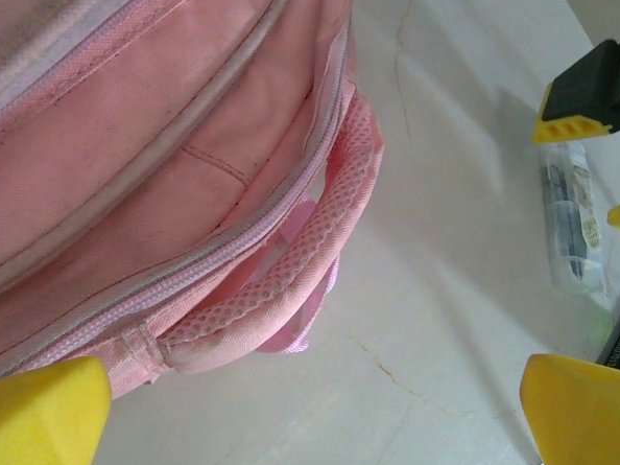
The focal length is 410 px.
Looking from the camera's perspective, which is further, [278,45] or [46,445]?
[278,45]

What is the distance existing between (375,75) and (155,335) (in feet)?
0.728

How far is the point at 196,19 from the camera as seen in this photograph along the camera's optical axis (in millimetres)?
137

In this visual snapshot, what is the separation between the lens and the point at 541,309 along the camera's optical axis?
296 mm

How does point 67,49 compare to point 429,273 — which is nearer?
point 67,49

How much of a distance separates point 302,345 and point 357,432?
5.5cm

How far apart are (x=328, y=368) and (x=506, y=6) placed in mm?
364

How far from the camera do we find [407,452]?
0.221 metres

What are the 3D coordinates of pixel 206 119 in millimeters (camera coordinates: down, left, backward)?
(-40, 37, -144)

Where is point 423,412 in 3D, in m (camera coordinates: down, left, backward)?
(0.101, -0.064, -0.232)

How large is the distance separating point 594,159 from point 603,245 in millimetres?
84

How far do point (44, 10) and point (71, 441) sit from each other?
3.92 inches

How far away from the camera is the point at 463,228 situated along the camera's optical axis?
0.913 feet

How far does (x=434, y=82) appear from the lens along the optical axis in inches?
11.77

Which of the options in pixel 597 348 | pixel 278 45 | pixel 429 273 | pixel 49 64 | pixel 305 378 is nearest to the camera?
pixel 49 64

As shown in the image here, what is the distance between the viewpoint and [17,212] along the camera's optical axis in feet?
0.367

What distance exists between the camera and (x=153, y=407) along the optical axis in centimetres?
17.0

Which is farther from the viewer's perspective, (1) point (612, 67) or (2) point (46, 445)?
(1) point (612, 67)

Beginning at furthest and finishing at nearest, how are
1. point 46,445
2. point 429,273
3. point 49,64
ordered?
point 429,273
point 49,64
point 46,445

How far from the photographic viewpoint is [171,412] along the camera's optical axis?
173 mm

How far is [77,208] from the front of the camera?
0.119 metres

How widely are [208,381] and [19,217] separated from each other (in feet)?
0.346

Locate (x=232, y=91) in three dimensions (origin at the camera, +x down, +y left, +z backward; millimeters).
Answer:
(-52, 29, -150)
